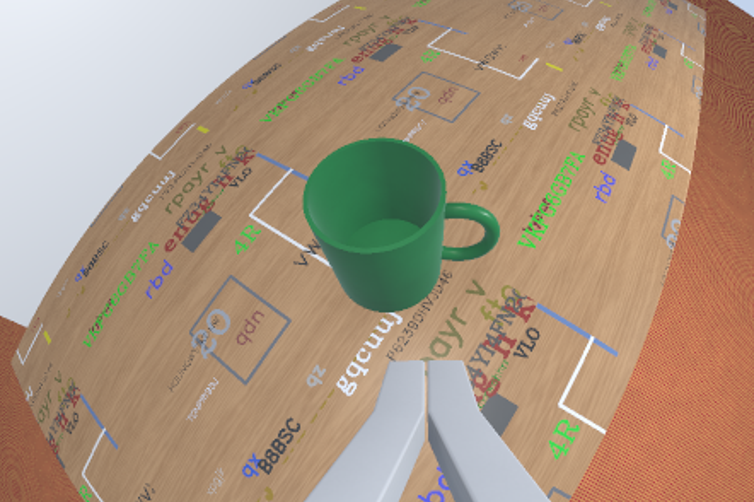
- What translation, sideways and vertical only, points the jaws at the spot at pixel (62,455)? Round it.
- left by 36 cm, down by 18 cm
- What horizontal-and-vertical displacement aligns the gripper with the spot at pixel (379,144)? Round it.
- left by 3 cm, up by 5 cm
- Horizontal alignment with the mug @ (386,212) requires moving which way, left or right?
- left
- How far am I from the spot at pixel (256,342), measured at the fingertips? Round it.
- about 22 cm
